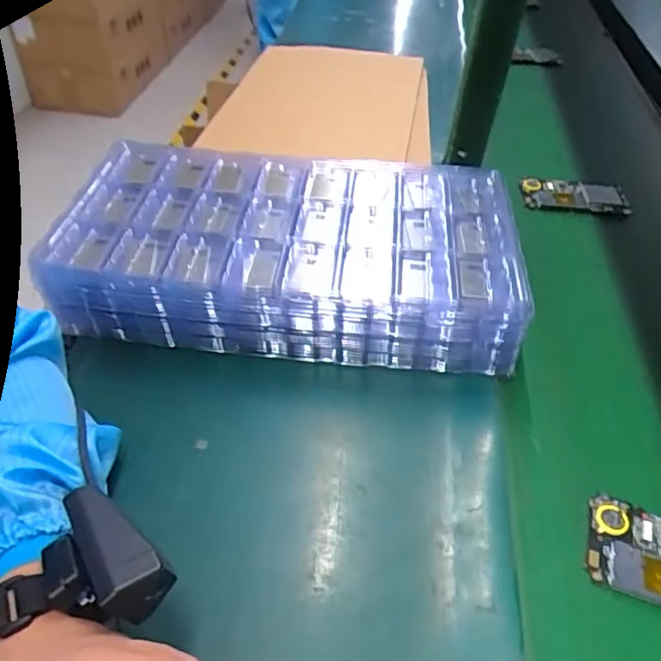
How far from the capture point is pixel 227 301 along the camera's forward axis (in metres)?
0.445

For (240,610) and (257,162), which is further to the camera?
(257,162)

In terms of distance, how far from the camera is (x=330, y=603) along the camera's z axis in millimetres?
348

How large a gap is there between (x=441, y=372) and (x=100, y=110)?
2.236 m

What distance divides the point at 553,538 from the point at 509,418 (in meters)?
0.100

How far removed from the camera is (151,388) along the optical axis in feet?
1.536

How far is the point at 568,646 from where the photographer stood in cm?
32.9

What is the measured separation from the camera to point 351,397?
1.564ft

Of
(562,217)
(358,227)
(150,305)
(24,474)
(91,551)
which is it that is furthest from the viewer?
(562,217)

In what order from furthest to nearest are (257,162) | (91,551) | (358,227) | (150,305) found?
(257,162)
(358,227)
(150,305)
(91,551)

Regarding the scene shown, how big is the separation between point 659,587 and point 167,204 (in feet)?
1.579

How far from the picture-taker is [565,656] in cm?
32.5

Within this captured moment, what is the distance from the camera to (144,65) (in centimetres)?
248.2

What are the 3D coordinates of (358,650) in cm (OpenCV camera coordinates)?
(1.6, 18.3, 33.0)

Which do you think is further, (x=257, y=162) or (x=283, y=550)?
(x=257, y=162)

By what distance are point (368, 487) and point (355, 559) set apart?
0.053 m

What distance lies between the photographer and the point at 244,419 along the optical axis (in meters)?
0.448

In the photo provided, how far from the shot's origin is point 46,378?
394 millimetres

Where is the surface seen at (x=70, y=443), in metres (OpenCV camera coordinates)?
(-0.159, 0.069, 0.352)

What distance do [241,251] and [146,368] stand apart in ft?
0.416

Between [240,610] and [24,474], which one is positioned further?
[240,610]

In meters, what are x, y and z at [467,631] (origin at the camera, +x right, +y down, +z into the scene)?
(0.079, 0.174, 0.333)

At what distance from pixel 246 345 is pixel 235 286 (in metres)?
0.058
